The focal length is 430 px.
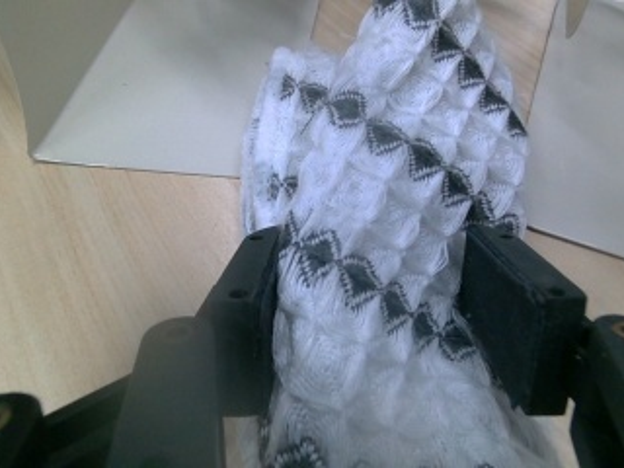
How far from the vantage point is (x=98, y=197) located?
0.141 meters

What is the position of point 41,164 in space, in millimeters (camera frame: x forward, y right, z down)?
(151, -92, -24)

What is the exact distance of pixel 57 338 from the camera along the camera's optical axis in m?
0.117

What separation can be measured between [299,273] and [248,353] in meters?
0.018

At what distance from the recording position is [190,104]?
160 mm

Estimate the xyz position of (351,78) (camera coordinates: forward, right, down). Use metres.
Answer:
(0.096, 0.009, -0.035)

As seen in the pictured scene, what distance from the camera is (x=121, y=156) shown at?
148mm

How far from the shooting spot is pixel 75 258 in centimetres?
13.0

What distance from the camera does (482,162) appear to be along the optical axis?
9.5 centimetres

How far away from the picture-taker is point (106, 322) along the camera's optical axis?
0.118 meters

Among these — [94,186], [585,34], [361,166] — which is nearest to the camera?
[361,166]

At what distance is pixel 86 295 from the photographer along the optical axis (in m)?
0.123

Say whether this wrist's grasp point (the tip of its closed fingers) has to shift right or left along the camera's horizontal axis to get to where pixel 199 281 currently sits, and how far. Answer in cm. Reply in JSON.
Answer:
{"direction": "left", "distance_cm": 4.8}

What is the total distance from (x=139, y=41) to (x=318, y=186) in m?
0.139

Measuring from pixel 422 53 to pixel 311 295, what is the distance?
0.061 m

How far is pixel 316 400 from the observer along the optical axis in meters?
0.073

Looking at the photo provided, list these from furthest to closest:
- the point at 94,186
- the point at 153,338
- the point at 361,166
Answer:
the point at 94,186 > the point at 361,166 > the point at 153,338

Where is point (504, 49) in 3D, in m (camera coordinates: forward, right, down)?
(0.168, 0.079, -0.076)

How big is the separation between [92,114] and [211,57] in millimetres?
50

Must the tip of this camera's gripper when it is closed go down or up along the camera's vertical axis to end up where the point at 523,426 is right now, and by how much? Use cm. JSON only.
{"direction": "down", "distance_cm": 3.1}

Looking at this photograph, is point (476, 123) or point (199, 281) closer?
point (476, 123)

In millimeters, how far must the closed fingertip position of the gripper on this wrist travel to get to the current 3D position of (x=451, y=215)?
28

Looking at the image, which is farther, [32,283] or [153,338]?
[32,283]

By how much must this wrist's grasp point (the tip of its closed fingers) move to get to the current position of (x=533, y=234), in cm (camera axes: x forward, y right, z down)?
(1.1, 5.0, -0.6)

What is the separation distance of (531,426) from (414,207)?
4.9 cm

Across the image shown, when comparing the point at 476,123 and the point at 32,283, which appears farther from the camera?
the point at 32,283
